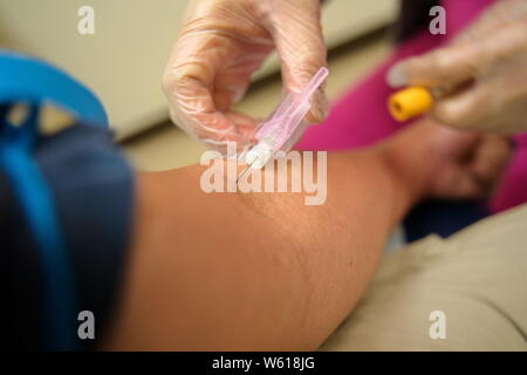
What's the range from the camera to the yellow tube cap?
0.337 metres
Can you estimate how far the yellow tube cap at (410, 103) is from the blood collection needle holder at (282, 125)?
0.079 metres
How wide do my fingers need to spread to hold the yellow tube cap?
0.014 metres
